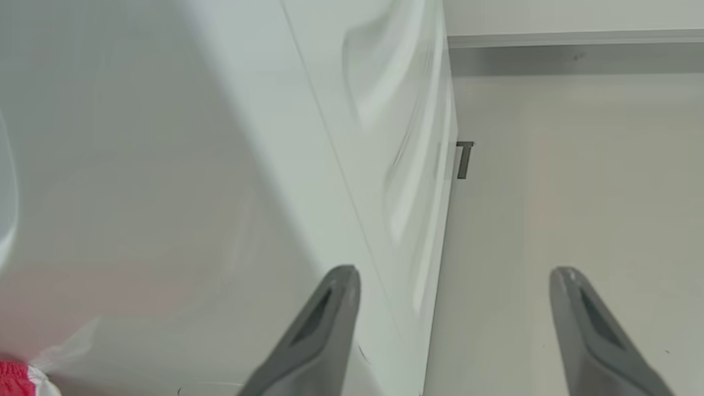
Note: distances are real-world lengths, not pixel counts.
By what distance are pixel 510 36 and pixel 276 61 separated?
0.600m

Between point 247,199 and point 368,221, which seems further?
point 368,221

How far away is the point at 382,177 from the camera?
301 millimetres

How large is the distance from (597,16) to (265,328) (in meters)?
0.625

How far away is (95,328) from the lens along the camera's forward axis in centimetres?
28.9

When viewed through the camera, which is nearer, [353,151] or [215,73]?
[215,73]

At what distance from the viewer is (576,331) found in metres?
0.079

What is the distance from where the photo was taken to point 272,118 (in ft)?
0.590

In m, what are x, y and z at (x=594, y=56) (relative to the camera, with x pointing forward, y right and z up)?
(0.744, 0.388, 0.229)

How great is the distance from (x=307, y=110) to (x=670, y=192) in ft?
1.588

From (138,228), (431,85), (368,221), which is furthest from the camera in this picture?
(431,85)

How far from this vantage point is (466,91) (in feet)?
2.444

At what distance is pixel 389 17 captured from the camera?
327 mm

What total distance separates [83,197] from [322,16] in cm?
12.2

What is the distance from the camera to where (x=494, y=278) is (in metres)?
0.478

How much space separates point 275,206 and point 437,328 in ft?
1.018

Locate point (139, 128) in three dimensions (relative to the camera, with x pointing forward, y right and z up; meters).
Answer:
(0.174, -0.069, 0.023)

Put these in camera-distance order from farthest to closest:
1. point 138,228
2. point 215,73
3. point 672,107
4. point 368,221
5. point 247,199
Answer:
point 672,107
point 368,221
point 138,228
point 247,199
point 215,73

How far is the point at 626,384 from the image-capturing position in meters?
0.066

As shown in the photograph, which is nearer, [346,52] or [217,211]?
[217,211]

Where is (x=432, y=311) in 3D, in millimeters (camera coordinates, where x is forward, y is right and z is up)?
(436, 73, -105)

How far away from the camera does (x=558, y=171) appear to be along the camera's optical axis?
571 millimetres

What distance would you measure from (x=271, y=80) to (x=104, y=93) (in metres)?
0.051
